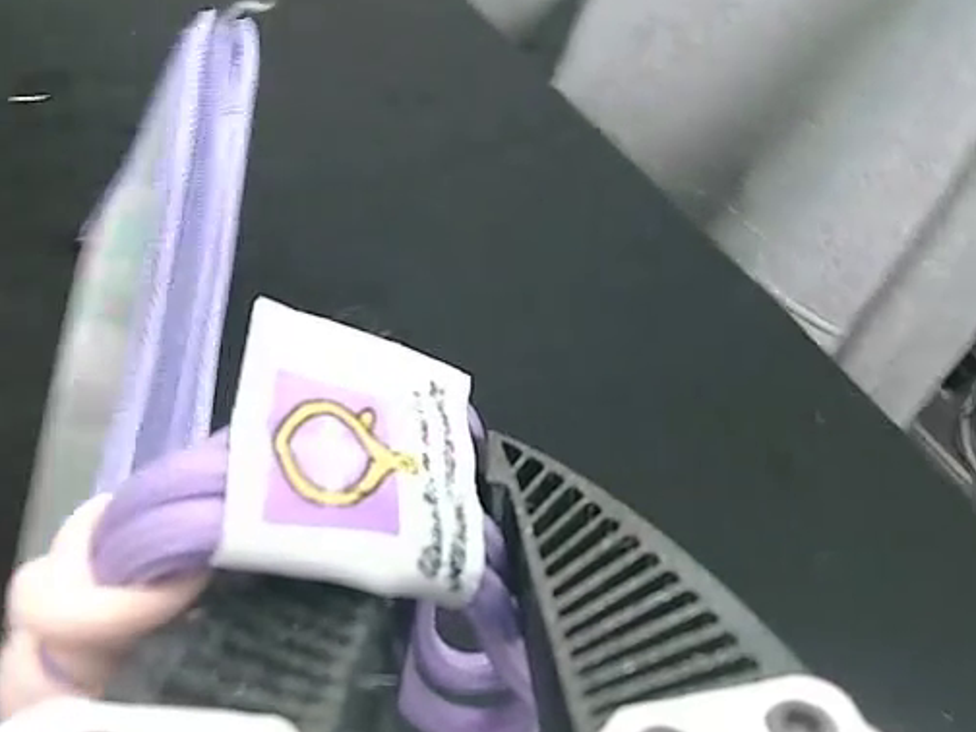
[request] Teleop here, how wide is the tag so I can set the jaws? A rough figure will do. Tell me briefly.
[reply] roughly 1 inch
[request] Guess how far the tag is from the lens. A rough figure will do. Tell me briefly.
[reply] 4 inches.
